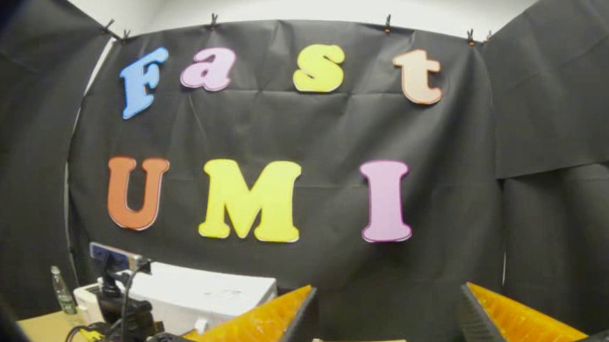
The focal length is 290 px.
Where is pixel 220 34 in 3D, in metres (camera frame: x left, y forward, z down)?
(0.417, 1.100, -0.681)

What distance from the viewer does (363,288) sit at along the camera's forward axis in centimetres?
84.6

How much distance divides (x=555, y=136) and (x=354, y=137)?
67.0 cm

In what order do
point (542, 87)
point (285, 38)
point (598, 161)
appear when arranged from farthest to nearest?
point (285, 38), point (542, 87), point (598, 161)

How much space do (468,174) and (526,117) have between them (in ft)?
1.055

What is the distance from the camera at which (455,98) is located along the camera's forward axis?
3.008 feet

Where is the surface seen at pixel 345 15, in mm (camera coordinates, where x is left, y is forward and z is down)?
(-146, 1170, -860)

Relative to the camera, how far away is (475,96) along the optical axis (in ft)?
3.050

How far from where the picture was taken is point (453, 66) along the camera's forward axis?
3.204 ft

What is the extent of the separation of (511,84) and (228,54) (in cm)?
113.5

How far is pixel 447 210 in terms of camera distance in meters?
0.861

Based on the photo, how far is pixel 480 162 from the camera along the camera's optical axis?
34.13 inches

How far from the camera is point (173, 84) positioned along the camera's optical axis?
3.442 ft

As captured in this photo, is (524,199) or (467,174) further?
(467,174)

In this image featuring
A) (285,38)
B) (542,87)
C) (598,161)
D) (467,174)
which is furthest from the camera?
(285,38)

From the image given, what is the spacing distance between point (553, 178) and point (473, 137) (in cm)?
36.7

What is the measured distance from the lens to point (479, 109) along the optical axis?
0.913 meters

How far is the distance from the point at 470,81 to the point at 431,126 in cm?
32.5

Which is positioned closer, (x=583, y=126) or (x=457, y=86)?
(x=583, y=126)

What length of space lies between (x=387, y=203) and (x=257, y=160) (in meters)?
0.473

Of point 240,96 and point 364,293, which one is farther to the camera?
point 240,96

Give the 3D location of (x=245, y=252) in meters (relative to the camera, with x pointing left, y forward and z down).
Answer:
(0.212, 0.909, 0.308)

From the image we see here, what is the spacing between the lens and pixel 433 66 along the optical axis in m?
0.979
